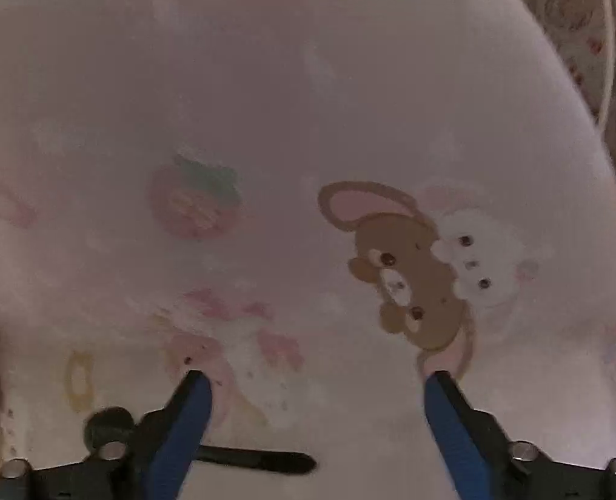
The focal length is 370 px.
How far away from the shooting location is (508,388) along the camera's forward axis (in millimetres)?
125

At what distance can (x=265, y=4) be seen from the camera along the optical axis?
69 mm

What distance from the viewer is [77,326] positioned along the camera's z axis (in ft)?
0.511

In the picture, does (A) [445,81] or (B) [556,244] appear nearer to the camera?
(A) [445,81]

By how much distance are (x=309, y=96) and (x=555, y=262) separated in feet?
0.324

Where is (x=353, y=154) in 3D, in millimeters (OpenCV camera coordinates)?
(12, -26, 100)

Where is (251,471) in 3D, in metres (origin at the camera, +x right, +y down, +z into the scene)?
(-0.023, 0.086, 0.127)

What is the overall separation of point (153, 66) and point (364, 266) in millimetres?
96

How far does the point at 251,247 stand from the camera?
0.122 meters

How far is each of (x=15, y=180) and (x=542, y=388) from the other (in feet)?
0.650

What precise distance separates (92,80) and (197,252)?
0.065 meters

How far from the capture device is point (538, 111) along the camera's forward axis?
77mm

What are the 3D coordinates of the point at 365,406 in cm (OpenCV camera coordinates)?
(2.2, 6.1, 13.4)

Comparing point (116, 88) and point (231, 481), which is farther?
point (231, 481)

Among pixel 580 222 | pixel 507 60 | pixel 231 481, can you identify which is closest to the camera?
pixel 507 60

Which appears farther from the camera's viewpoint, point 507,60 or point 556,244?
point 556,244

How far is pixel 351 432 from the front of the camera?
130 mm

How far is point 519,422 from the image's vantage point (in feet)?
0.383

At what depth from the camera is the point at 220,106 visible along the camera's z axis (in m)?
0.085

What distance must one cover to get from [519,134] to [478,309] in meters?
0.077

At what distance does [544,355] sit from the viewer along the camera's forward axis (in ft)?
0.421

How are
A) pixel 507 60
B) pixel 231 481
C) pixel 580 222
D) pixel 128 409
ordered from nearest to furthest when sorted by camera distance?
1. pixel 507 60
2. pixel 580 222
3. pixel 231 481
4. pixel 128 409

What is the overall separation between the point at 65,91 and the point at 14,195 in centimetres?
4.0
